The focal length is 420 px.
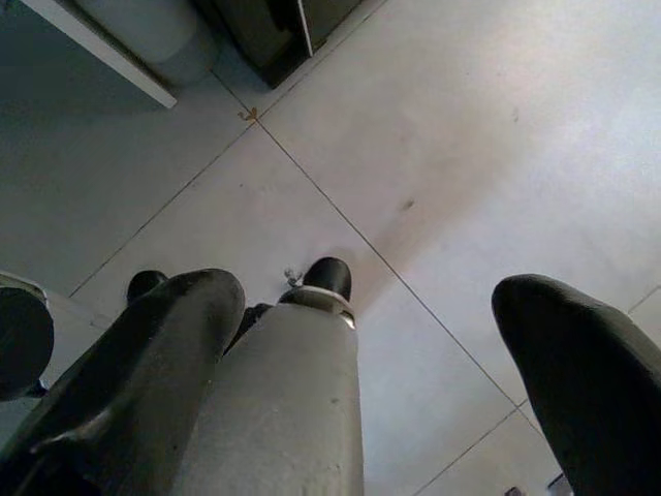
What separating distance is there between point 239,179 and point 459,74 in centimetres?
35.6

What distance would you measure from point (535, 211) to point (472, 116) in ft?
0.540

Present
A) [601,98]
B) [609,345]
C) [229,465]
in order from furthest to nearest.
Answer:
[601,98], [229,465], [609,345]

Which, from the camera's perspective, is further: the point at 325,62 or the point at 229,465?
the point at 325,62

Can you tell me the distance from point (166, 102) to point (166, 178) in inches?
4.34

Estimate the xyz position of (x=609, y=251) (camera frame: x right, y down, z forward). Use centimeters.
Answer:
(39.9, 1.3, 59.8)

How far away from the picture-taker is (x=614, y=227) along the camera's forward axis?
59.6 cm

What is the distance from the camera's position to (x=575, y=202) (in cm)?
59.3

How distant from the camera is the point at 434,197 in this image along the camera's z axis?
2.004 ft

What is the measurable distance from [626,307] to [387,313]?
1.118ft

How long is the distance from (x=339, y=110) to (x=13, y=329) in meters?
0.477

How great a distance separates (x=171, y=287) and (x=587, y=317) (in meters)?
0.075

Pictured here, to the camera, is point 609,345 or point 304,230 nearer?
point 609,345

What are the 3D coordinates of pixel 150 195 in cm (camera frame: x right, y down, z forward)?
(-27.7, -7.1, 63.8)

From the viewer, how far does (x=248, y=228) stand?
2.083 ft

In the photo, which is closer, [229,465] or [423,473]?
[229,465]

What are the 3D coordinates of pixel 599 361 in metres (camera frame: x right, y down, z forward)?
(0.043, 0.019, 0.067)

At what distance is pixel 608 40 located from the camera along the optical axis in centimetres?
58.2

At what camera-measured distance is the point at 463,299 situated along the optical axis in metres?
0.614

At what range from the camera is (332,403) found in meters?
0.146

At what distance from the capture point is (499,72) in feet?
1.958

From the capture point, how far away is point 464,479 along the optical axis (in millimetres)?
627

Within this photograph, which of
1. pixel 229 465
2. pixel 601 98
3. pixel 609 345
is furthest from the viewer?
pixel 601 98
